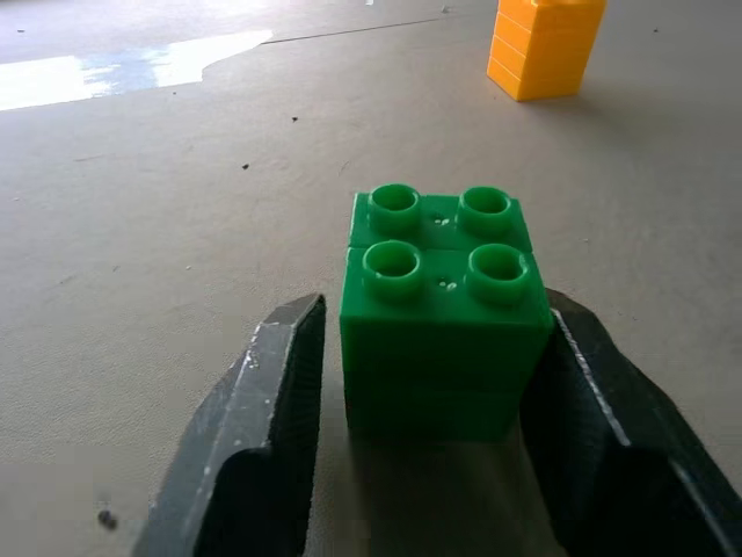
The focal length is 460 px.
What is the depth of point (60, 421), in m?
0.092
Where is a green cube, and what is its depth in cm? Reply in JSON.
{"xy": [444, 313], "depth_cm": 7.3}
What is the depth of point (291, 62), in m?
0.232
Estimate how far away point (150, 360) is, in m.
0.103
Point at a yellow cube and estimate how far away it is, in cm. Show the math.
Location: (545, 46)
Endpoints: (489, 51), (590, 51)
Span in the image = 590 - 489 = 101 px
Actual span: about 4.3 cm
Depth = focal length * actual span / span in the image = 460 * 4.3 / 101 = 19.6 cm
